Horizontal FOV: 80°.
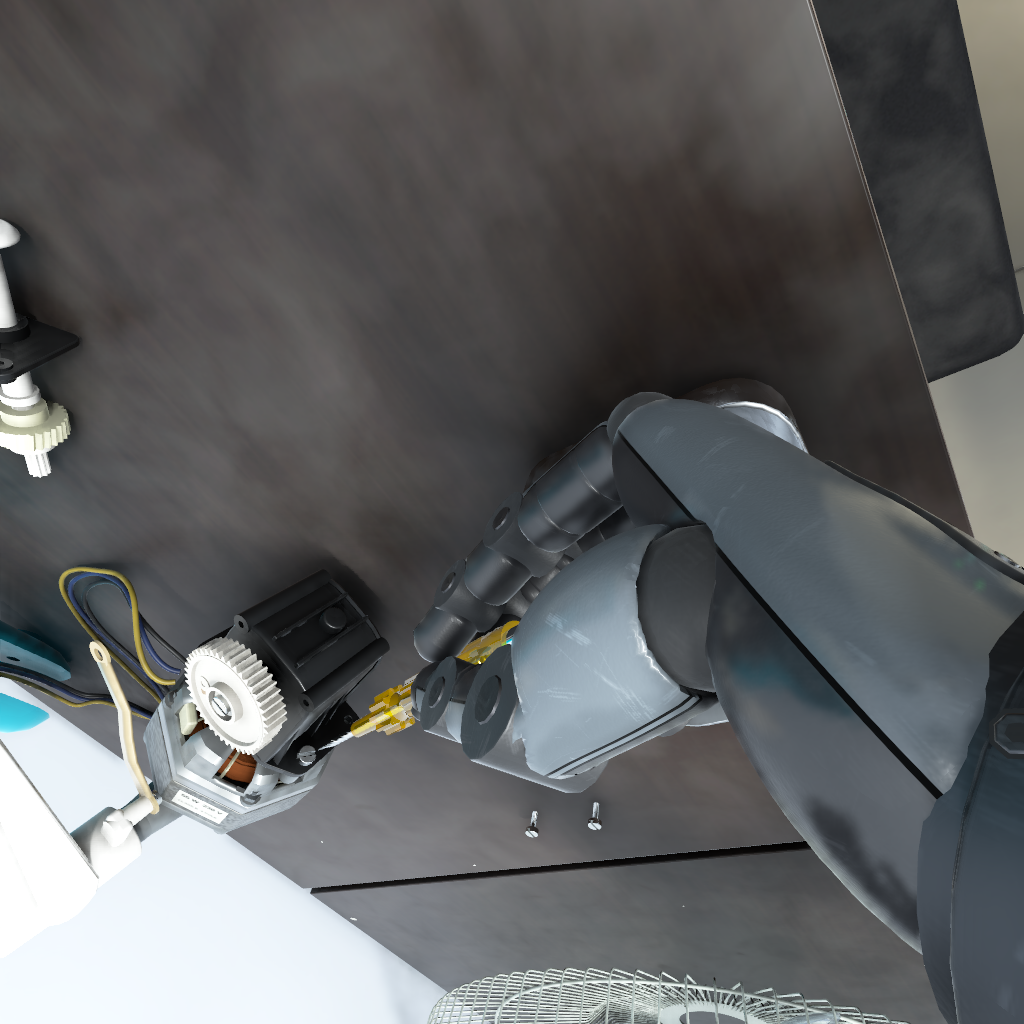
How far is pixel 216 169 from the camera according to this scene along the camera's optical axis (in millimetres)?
177

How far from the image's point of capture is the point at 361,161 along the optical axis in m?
0.168

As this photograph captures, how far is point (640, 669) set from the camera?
0.087m

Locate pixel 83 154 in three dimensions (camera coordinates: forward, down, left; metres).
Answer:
(0.182, -0.106, 0.127)

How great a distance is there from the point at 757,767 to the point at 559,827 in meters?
0.327

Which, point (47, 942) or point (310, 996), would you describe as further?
point (310, 996)

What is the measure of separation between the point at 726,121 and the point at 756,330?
0.053 meters

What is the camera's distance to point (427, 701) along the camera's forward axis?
0.151 metres

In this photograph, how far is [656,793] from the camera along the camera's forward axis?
31.9 cm

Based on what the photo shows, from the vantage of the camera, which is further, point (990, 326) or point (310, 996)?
point (310, 996)

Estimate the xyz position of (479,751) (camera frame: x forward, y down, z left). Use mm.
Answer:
(111, 44, 6)

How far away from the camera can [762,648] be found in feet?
0.224

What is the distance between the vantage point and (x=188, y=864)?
0.442 m

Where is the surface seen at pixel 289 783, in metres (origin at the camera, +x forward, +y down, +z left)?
(0.252, 0.112, 0.092)

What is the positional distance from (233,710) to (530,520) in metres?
0.120

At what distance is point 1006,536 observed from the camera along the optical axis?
1.010 meters

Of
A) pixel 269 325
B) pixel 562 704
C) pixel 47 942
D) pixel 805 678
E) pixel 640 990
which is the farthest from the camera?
pixel 640 990

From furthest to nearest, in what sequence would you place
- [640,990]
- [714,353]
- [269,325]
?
[640,990], [269,325], [714,353]

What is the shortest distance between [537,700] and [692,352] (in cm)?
12.3

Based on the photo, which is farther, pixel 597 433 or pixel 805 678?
pixel 597 433

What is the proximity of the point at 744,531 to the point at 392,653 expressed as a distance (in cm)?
24.0

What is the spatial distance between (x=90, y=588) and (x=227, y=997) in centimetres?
33.3

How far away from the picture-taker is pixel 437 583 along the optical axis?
259 mm
